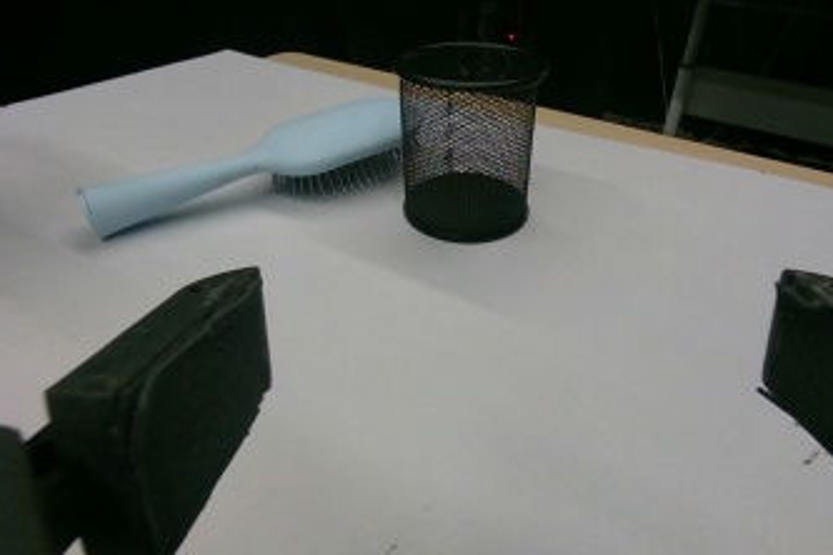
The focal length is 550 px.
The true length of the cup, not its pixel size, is 12.7cm.
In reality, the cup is 7.4cm wide.
